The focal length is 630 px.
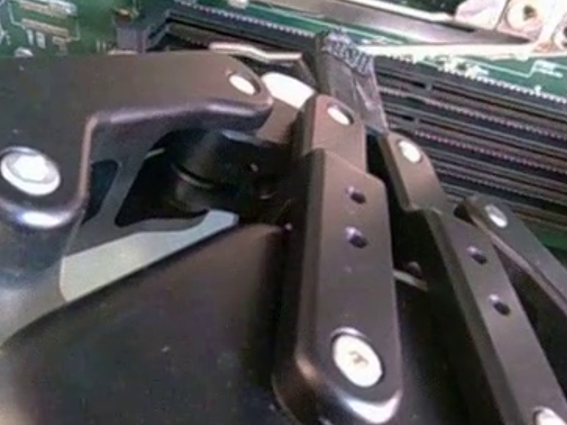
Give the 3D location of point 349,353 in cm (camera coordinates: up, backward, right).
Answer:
(-1.5, -6.3, 0.7)

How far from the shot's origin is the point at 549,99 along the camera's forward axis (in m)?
0.162

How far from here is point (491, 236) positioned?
0.348 ft

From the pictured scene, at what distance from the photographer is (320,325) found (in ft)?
0.212

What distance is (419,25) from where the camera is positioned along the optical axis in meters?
0.155

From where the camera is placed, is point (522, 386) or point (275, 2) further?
point (275, 2)

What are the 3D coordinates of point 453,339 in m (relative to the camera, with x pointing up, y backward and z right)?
(-0.016, -0.079, 0.022)

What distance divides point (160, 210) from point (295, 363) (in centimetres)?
5.9

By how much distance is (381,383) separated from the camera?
62 millimetres

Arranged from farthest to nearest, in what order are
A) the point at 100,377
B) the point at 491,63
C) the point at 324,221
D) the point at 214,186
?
the point at 491,63
the point at 214,186
the point at 324,221
the point at 100,377

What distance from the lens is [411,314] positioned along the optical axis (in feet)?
0.275

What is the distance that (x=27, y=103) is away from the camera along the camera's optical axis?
79 millimetres

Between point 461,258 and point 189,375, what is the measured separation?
4.6cm

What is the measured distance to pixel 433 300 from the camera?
0.285ft

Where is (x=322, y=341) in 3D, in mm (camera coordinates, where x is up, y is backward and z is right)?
(-13, -63, 4)

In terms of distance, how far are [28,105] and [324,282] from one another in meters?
0.043

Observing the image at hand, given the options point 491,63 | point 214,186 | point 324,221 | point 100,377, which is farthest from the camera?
point 491,63

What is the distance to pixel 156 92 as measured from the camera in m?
0.095

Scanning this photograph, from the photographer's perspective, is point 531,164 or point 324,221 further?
point 531,164

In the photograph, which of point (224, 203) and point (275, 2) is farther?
point (275, 2)

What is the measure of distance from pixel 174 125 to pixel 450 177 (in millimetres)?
105

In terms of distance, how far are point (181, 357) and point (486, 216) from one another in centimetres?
7.0

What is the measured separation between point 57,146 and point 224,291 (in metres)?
0.027
